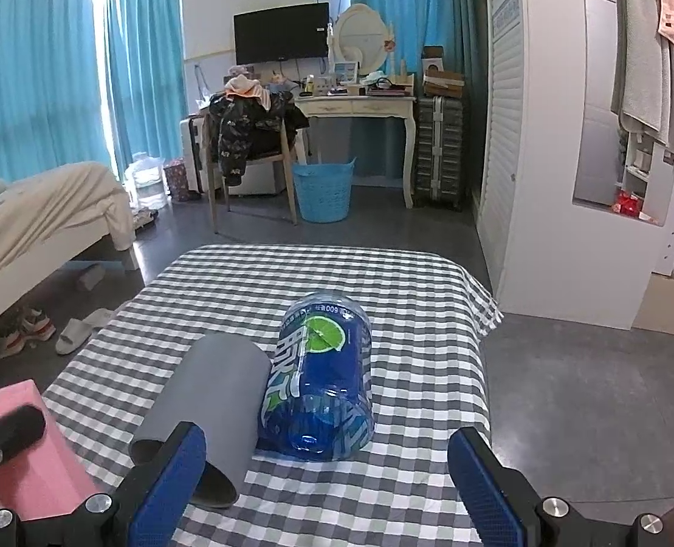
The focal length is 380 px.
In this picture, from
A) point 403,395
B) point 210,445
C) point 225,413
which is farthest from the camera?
point 403,395

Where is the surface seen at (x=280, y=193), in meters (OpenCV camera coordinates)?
(-0.393, -0.569, 2.601)

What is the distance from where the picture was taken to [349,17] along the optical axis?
2.126 m

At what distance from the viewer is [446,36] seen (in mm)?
2082

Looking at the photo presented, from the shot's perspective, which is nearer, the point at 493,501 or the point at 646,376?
the point at 493,501

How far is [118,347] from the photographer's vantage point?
33.6 centimetres

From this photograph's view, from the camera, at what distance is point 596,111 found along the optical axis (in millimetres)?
862

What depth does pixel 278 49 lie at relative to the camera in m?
2.353

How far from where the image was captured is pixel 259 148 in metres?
1.768

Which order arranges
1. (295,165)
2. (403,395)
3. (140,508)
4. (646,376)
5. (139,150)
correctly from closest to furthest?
1. (140,508)
2. (403,395)
3. (646,376)
4. (295,165)
5. (139,150)

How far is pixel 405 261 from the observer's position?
1.555 feet

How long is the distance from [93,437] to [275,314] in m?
0.214

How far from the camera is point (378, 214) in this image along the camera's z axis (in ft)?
7.141

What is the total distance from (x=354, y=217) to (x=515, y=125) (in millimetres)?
1197

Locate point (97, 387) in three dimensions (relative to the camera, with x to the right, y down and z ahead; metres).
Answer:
(-0.222, 0.098, 0.284)

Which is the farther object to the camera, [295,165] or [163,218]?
[163,218]

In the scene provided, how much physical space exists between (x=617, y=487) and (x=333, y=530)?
86.2cm

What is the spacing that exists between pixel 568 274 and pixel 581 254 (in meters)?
0.089

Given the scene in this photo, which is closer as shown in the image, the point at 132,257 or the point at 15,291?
the point at 15,291

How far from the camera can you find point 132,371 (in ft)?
0.997

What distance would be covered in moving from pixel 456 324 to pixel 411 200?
2.040 meters

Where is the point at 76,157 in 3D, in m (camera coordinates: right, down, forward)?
(-2.321, -1.154, 2.702)

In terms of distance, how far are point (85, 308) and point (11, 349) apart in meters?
0.398
